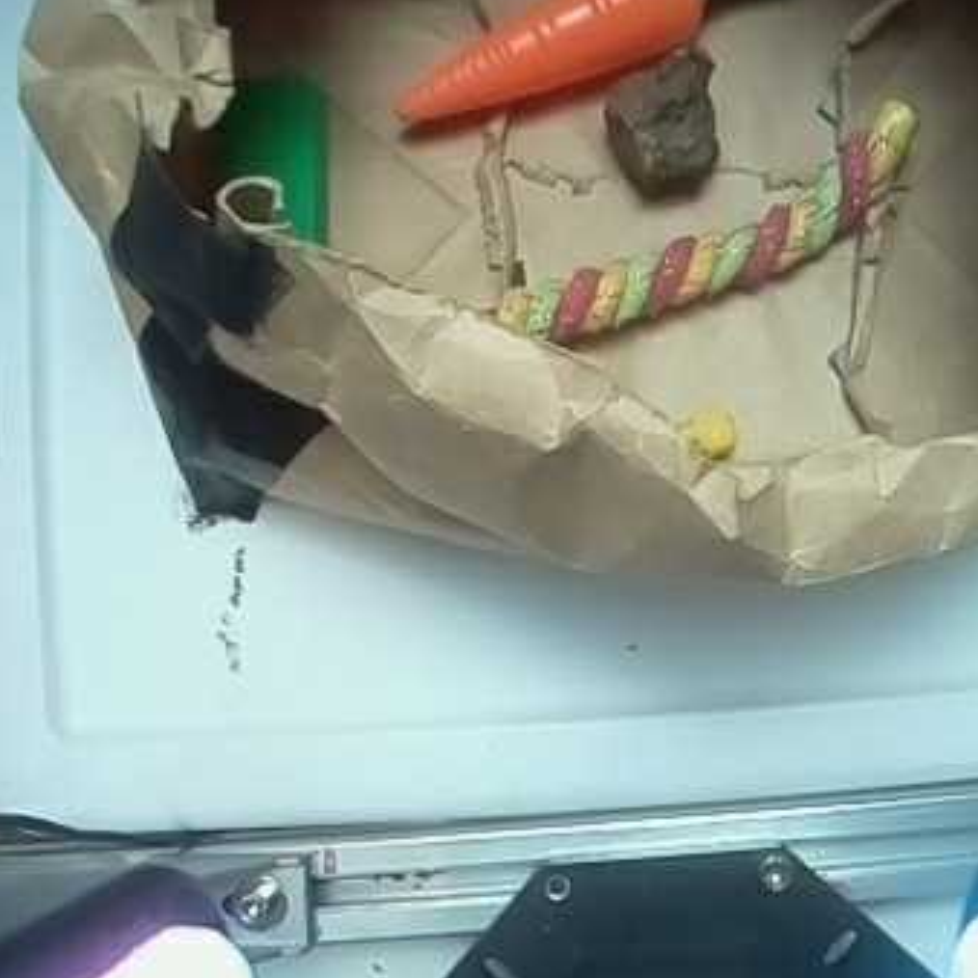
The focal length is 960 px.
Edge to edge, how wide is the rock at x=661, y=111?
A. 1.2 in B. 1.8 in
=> A. 1.2 in
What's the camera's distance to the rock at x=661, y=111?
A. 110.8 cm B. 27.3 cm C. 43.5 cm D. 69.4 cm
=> B. 27.3 cm
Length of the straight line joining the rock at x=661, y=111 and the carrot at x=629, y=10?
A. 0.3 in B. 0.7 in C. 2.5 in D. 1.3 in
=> D. 1.3 in
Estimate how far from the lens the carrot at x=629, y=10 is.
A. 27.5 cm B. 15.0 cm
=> A. 27.5 cm
